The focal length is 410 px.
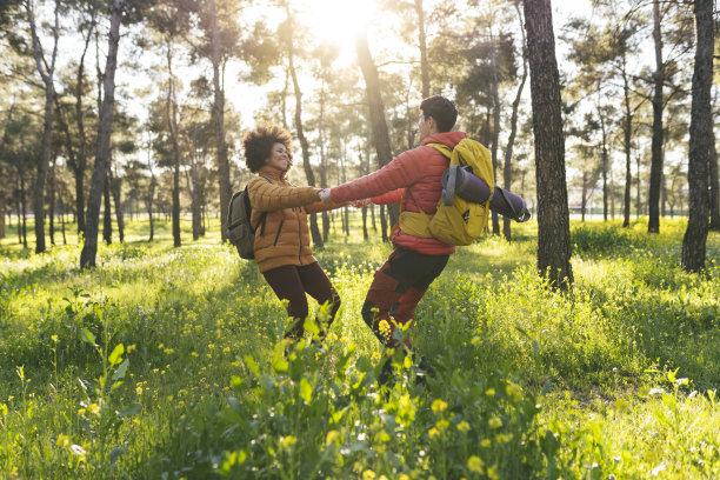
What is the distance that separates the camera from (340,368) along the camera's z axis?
204 centimetres

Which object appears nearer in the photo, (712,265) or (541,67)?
(541,67)

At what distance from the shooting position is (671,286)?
675cm

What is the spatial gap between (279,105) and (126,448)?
2679 cm

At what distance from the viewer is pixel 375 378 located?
1961 millimetres

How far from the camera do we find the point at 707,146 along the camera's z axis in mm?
8000

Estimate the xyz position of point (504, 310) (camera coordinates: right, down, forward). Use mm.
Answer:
(1759, 854, 4945)

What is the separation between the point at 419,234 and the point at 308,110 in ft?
93.6

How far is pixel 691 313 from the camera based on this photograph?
16.4ft

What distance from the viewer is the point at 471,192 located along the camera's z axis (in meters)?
2.76

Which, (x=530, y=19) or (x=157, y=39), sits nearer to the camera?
(x=530, y=19)

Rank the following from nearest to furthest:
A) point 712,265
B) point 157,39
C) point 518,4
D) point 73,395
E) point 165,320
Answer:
point 73,395 → point 165,320 → point 712,265 → point 518,4 → point 157,39

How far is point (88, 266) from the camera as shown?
10.7 metres

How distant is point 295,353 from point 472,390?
0.82 m

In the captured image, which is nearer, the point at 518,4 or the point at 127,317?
the point at 127,317

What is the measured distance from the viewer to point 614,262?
321 inches

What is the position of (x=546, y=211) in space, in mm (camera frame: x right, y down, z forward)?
(2811, -435, 6109)

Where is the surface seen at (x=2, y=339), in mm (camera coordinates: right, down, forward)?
(-4140, 1153, 4699)

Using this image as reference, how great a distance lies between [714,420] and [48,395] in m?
5.06

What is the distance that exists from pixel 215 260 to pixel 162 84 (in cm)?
2093

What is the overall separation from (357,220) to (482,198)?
7153cm

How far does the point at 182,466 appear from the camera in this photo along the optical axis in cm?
192

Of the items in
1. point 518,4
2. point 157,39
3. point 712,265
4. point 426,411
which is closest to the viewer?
point 426,411
